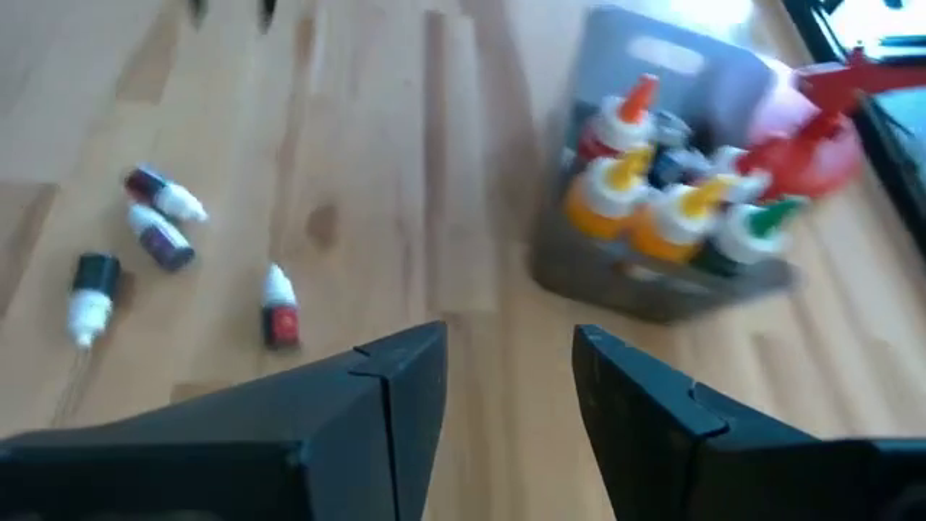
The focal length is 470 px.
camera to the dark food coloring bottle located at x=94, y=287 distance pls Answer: 24.3cm.
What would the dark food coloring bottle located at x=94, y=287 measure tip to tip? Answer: 4.9cm.
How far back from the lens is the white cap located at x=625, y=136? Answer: 24.6cm.
